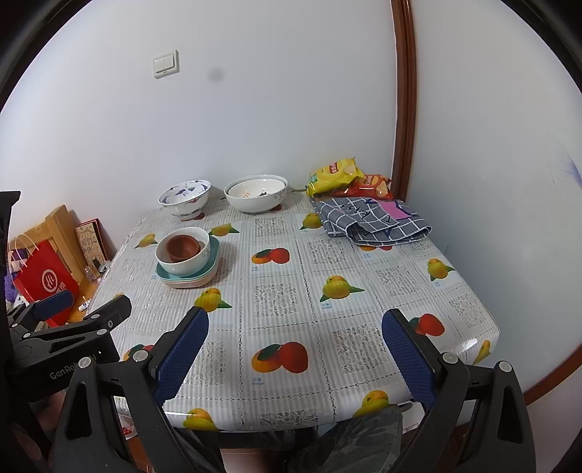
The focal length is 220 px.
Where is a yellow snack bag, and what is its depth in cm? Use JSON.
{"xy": [338, 174], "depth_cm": 64.8}
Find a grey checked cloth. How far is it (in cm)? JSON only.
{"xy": [370, 222], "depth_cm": 54.2}
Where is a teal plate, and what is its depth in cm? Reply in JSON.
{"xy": [162, 273], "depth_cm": 39.8}
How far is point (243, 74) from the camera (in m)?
0.531
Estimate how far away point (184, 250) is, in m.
0.438
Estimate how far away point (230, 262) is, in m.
0.479
